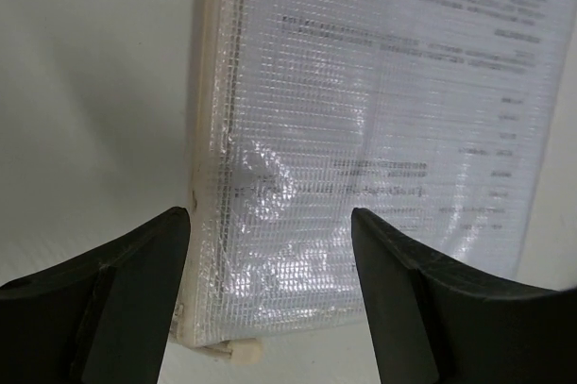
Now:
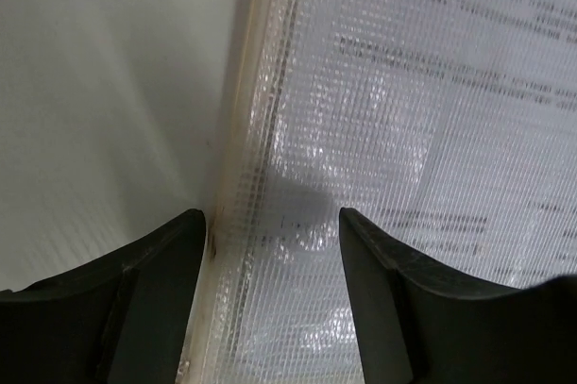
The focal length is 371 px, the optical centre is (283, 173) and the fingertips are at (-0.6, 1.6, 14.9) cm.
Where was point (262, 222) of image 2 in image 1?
[233, 175]
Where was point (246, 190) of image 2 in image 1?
[218, 147]
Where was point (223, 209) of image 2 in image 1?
[199, 166]
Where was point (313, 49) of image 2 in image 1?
[261, 27]
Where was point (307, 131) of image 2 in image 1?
[263, 95]
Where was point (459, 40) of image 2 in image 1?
[380, 14]
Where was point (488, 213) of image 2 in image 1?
[426, 159]
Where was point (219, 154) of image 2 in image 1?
[191, 118]
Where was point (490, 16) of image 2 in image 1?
out of view
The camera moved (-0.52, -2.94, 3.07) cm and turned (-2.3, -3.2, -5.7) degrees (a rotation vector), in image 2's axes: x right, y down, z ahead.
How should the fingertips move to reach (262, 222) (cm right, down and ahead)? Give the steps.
Same point in image 1: (233, 175)
Lens distortion: small
Without the rotation = (233, 175) rotated by (2.3, 3.2, 5.7) degrees = (255, 156)
Disparity in y = 156 − 222 = -66 px
Pixels from centre = 156 − 173 = -17 px
Depth = (focal length × move down − pixels from centre × move ahead) ÷ disparity = (371 × (-2.94) − (-17) × 3.07) ÷ (-66) = (-1090.74 − (-52.19)) ÷ (-66) = -1038.55 ÷ (-66) = 15.7 cm
Right of the camera = (x − centre x) × depth ÷ focal length = (262 − 283) × 15.7 ÷ 371 = -0.9 cm
Down from the camera = (y − centre y) × depth ÷ focal length = (222 − 173) × 15.7 ÷ 371 = 2.1 cm
Offset = (right, down, depth) − fingertips = (-0.9, 2.1, 15.7) − (-0.6, 1.6, 14.9) = (-0.3, 0.5, 0.8) cm
Would closing now pinch that exact spot? yes
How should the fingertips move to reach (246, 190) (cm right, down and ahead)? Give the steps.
Same point in image 1: (218, 147)
Lens distortion: small
Without the rotation = (218, 147) rotated by (2.3, 3.2, 5.7) degrees = (243, 127)
Disparity in y = 127 − 190 = -63 px
Pixels from centre = 127 − 173 = -46 px
Depth = (focal length × move down − pixels from centre × move ahead) ÷ disparity = (371 × (-2.94) − (-46) × 3.07) ÷ (-63) = (-1090.74 − (-141.22)) ÷ (-63) = -949.52 ÷ (-63) = 15.1 cm
Right of the camera = (x − centre x) × depth ÷ focal length = (246 − 283) × 15.1 ÷ 371 = -1.5 cm
Down from the camera = (y − centre y) × depth ÷ focal length = (190 − 173) × 15.1 ÷ 371 = 0.7 cm
Offset = (right, down, depth) − fingertips = (-1.5, 0.7, 15.1) − (-0.6, 1.6, 14.9) = (-0.9, -0.9, 0.2) cm
Would closing now pinch that exact spot? maybe
